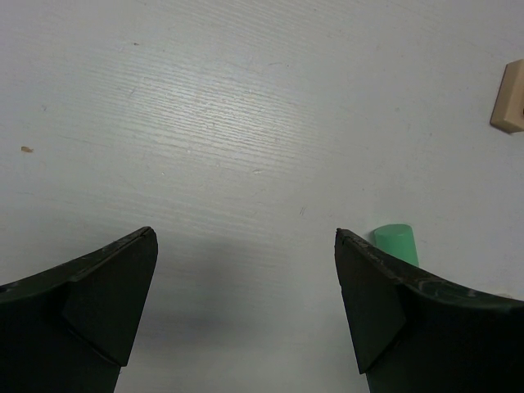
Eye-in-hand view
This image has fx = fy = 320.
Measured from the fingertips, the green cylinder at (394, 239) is 0.157 m away.
